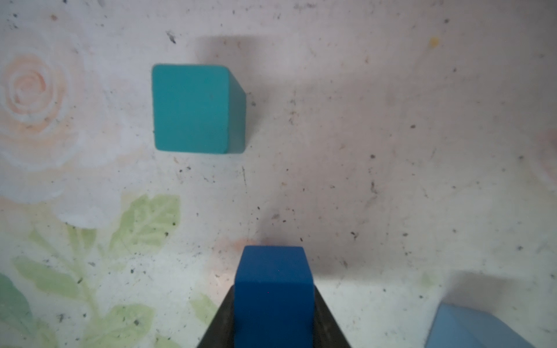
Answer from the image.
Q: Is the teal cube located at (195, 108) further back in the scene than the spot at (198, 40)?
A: No.
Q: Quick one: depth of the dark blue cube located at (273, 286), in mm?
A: Around 72 mm.
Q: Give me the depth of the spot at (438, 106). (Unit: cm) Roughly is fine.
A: Around 9 cm.
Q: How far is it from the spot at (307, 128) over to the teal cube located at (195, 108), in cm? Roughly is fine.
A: Around 5 cm.
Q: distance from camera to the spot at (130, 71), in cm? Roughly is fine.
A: Around 10 cm.
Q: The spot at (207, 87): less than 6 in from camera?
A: Yes.
